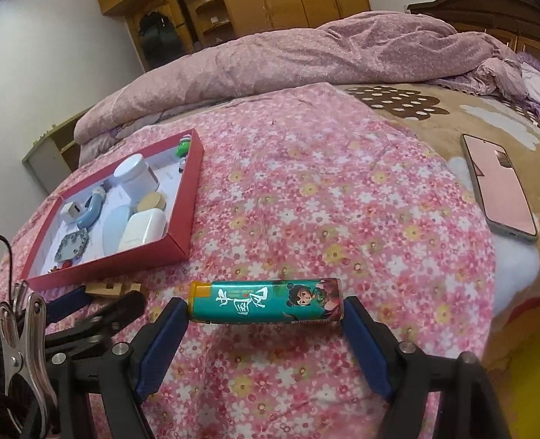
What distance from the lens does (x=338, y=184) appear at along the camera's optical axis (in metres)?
0.194

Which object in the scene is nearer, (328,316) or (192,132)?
(328,316)

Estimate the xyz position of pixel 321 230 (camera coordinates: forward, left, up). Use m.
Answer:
(0.154, -0.034, -0.007)

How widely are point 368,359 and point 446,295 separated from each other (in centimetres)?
7.8

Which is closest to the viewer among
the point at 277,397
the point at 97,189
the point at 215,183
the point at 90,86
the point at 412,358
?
the point at 412,358

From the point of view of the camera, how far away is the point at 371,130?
0.237 m

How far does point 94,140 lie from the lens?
74.2 centimetres

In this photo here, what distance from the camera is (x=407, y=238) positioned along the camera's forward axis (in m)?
0.142

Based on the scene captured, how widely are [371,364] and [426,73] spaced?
2.362 ft

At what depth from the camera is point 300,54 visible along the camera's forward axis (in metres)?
0.561

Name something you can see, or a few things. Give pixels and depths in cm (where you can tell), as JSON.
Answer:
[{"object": "pink phone", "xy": [500, 186]}, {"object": "tan blanket", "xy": [435, 132], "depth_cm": 25.2}, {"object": "bed", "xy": [304, 194], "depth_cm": 18.2}]

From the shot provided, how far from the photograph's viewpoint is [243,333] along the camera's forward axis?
13.2 centimetres

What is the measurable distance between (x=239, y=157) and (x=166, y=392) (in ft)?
0.730

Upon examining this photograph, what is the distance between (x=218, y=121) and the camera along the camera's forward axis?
1.393 feet

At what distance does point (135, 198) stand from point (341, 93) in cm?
38.5

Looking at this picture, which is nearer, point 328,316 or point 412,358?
point 412,358

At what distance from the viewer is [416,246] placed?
136mm

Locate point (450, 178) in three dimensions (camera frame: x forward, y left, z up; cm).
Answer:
(16.4, -15.9, 4.0)
